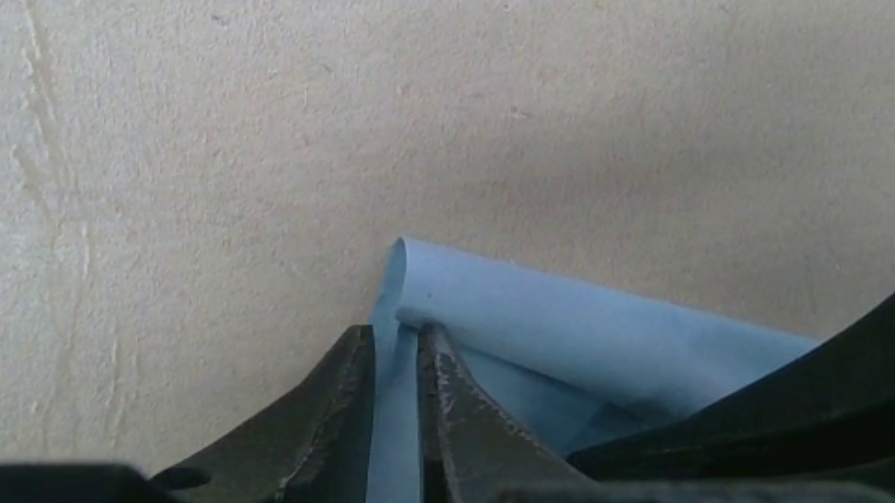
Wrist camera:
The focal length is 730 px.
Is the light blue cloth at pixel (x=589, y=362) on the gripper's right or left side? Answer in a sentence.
Relative to my fingers, the light blue cloth is on my right.
